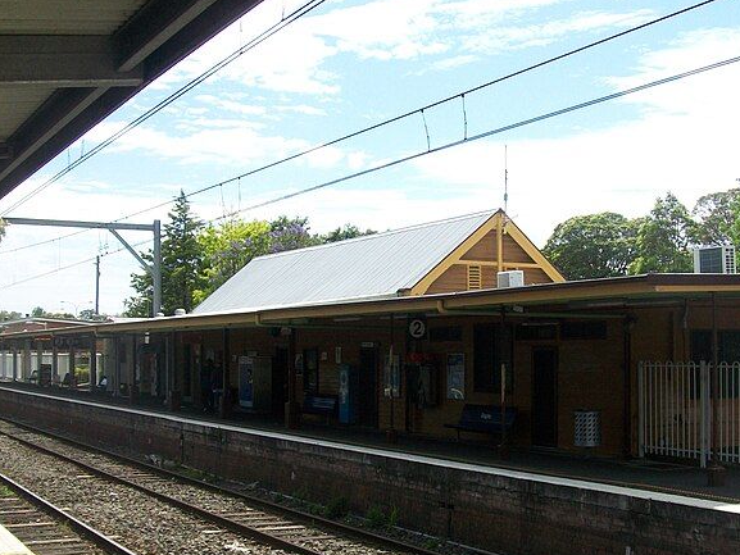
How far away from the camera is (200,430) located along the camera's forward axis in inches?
792

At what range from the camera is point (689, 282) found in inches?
436

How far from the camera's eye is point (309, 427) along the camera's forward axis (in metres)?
21.3

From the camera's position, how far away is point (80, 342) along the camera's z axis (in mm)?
50170

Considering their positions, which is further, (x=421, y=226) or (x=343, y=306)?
(x=421, y=226)

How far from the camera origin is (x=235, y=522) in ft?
44.3

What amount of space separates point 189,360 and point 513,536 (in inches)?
880

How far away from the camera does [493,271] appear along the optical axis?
1158 inches

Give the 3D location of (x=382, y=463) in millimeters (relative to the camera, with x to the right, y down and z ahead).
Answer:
(192, 2794, 13940)

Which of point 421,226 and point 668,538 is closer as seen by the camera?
point 668,538

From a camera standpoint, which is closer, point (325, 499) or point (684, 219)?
point (325, 499)

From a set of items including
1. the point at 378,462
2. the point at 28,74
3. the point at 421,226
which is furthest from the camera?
the point at 421,226

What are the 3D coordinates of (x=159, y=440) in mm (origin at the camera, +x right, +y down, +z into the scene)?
(-5084, 3942, 22554)

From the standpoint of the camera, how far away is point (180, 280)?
74.4m

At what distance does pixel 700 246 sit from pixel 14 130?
11558 mm

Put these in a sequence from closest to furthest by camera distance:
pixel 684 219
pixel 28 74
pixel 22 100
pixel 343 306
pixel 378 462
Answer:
pixel 28 74, pixel 22 100, pixel 378 462, pixel 343 306, pixel 684 219

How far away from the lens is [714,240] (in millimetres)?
67129

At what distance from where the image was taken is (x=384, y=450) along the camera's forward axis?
1515 centimetres

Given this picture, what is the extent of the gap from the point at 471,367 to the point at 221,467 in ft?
18.4

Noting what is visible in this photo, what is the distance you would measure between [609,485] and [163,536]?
6.06m

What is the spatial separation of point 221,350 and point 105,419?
4.49m

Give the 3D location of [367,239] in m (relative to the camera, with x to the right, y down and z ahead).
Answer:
(-0.09, -1.33, 32.53)

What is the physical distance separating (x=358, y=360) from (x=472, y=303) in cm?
826
